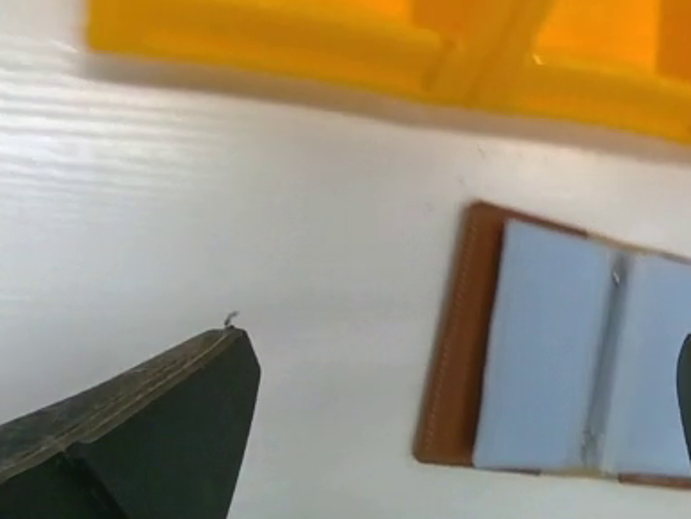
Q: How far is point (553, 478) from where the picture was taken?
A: Depth: 32 cm.
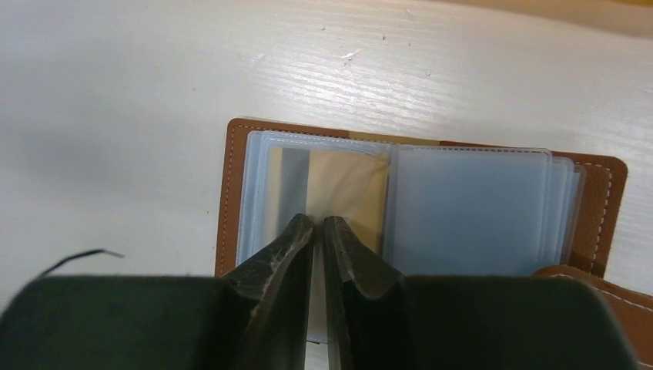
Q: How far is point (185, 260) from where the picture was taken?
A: Depth: 18 cm.
